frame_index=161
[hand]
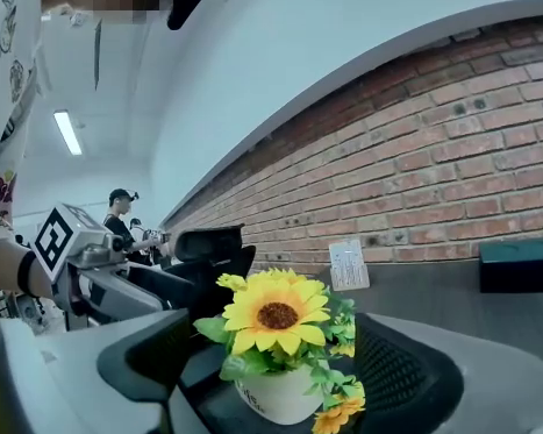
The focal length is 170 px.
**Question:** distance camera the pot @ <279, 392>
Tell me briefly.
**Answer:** From the lens, the pot @ <279, 392> is about 0.128 m away.

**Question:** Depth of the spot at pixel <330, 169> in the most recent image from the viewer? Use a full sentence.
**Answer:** Seen from the camera, the spot at pixel <330, 169> in the most recent image lies at a depth of 0.662 m.

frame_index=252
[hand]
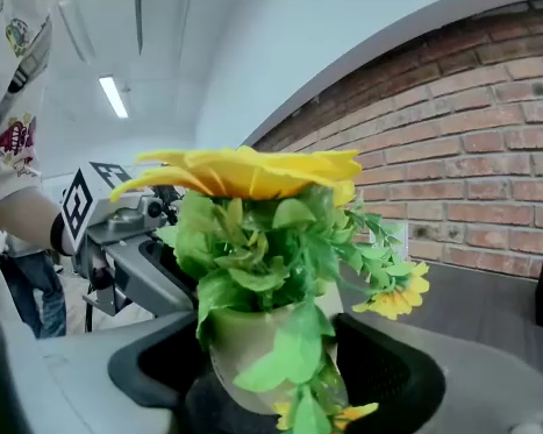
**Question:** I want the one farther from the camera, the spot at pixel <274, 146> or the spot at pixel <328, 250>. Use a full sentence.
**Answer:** Of the pair the spot at pixel <274, 146> and the spot at pixel <328, 250>, the one farther out is the spot at pixel <274, 146>.

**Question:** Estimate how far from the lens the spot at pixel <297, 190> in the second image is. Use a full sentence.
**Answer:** Seen from the camera, the spot at pixel <297, 190> in the second image lies at a depth of 0.075 m.

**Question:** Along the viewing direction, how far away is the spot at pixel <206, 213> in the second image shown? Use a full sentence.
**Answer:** The range from the camera to the spot at pixel <206, 213> in the second image shown is 0.078 m.

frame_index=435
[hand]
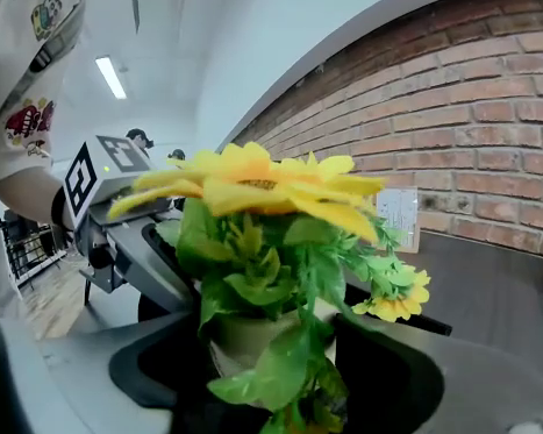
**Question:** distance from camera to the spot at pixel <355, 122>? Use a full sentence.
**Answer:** In this image, the depth of the spot at pixel <355, 122> is roughly 0.597 m.

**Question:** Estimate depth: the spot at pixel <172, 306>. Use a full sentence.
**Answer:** Along the camera's viewing axis, the spot at pixel <172, 306> is 0.099 m out.

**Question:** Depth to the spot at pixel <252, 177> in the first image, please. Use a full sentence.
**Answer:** The spot at pixel <252, 177> in the first image appears at a camera distance of 1.013 m.

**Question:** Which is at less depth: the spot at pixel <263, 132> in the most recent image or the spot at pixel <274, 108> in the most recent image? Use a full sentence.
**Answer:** Of the spot at pixel <263, 132> in the most recent image and the spot at pixel <274, 108> in the most recent image, the camera is closer to the spot at pixel <274, 108> in the most recent image.

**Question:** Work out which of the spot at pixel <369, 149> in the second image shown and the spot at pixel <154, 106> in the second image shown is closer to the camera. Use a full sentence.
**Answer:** Of the two, the spot at pixel <369, 149> in the second image shown and the spot at pixel <154, 106> in the second image shown, the one nearest the camera is the spot at pixel <369, 149> in the second image shown.

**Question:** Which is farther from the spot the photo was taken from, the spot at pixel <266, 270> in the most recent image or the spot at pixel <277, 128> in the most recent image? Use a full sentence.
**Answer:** Of the spot at pixel <266, 270> in the most recent image and the spot at pixel <277, 128> in the most recent image, the one with the larger depth is the spot at pixel <277, 128> in the most recent image.

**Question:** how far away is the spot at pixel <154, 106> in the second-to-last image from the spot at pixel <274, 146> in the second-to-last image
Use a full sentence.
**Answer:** The Euclidean distance from the spot at pixel <274, 146> in the second-to-last image to the spot at pixel <154, 106> in the second-to-last image measures 2.964 m.

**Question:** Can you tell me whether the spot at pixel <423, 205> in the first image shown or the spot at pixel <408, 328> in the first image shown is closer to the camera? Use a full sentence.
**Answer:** Depth-wise, of the spot at pixel <423, 205> in the first image shown and the spot at pixel <408, 328> in the first image shown, the nearer is the spot at pixel <408, 328> in the first image shown.

